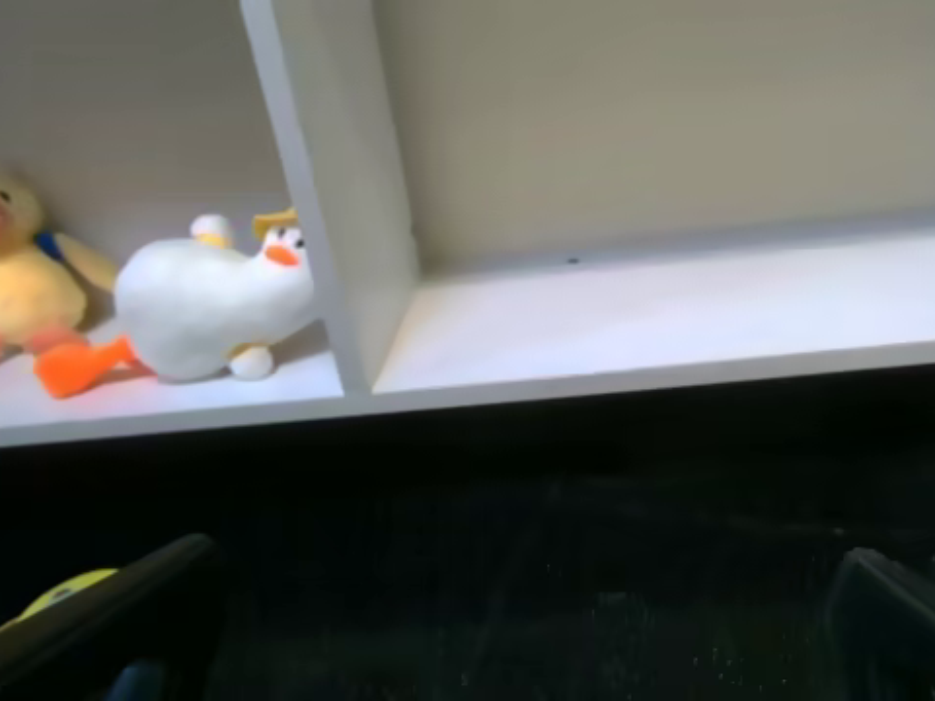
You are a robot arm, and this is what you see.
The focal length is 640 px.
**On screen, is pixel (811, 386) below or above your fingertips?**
above

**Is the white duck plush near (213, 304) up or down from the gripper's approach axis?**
down

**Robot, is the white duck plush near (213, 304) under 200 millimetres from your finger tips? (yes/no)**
no

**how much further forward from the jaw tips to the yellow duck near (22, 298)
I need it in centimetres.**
around 28.8 centimetres

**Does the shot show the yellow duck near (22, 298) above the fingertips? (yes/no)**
yes

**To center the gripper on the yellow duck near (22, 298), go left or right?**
left

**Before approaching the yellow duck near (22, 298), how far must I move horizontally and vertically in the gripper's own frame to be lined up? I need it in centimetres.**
left: 32.4 centimetres, then down: 8.3 centimetres

